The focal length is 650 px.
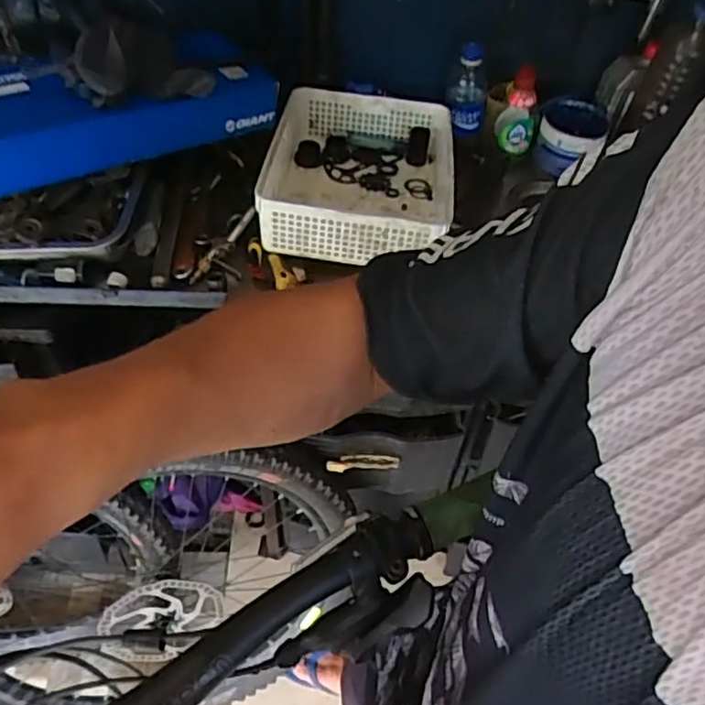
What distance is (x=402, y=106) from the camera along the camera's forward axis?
0.993m

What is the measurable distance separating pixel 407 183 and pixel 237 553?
676 mm

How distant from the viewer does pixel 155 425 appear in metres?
0.247

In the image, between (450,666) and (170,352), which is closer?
(170,352)

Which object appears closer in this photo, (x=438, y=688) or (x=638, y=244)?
(x=638, y=244)

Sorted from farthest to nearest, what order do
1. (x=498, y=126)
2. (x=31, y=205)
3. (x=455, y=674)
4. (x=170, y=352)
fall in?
(x=498, y=126) → (x=31, y=205) → (x=455, y=674) → (x=170, y=352)

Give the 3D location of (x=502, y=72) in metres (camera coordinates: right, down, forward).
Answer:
(0.228, -0.426, 0.979)

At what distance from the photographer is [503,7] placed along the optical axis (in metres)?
0.953

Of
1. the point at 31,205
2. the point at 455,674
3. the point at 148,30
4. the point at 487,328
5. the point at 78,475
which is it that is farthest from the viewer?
the point at 148,30

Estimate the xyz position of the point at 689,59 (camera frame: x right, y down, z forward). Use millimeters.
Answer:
(463, -401, 876)

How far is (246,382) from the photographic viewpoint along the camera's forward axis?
30.1 cm

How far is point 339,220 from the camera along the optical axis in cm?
78.2

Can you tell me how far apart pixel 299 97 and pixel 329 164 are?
107 millimetres

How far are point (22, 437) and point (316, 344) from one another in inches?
6.33

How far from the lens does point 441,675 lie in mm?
404

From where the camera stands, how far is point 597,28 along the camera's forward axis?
935 mm

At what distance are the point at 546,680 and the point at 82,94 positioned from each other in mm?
767

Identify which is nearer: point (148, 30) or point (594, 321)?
point (594, 321)

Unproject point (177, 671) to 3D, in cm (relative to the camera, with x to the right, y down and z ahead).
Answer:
(-9.9, 18.1, 36.8)

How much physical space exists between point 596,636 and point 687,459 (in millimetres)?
80

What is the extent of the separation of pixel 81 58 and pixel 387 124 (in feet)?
1.517

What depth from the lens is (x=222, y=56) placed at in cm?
90.6

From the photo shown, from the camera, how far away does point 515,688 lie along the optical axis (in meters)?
0.286
